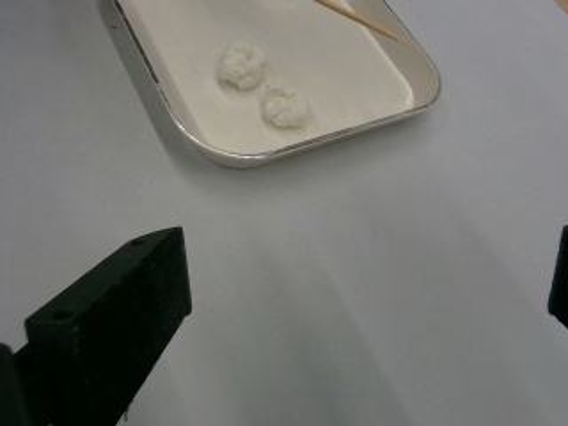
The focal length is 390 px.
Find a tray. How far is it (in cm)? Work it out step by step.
Pixel: (366, 78)
Edge pixels: (135, 84), (439, 84)
Apparent size = 439 - 135 = 304 px
True size: about 15.7 cm
Distance = focal length * true size / apparent size = 390 * 15.7 / 304 = 20.1 cm
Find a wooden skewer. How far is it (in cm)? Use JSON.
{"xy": [371, 23], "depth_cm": 24.1}
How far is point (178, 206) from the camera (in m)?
0.156
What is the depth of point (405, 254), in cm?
17.9
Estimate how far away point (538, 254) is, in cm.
20.6
